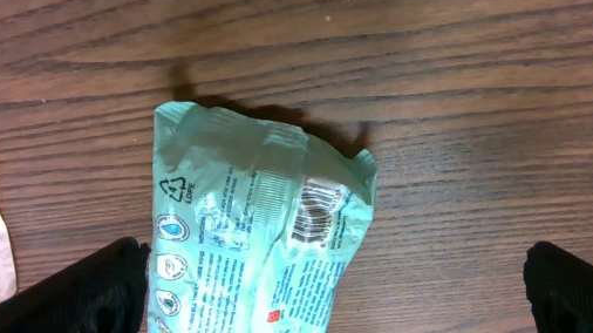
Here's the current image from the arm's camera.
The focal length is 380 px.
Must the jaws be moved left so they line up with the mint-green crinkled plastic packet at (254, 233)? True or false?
True.

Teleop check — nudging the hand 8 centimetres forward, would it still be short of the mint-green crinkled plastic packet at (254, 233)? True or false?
False.

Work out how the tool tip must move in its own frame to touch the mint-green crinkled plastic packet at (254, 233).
Left by 3.2 centimetres, then down by 2.1 centimetres, then forward by 3.3 centimetres.

